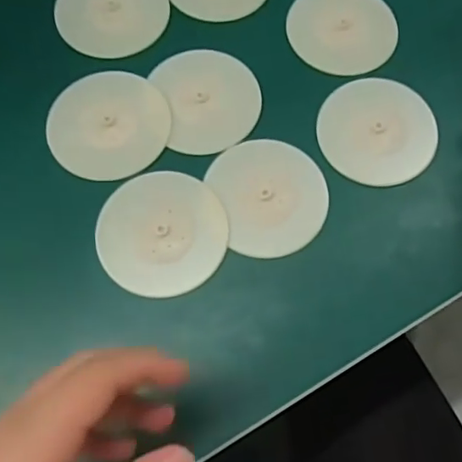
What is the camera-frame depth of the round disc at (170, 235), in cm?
38.2
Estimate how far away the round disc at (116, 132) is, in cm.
41.0
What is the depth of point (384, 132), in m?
0.41
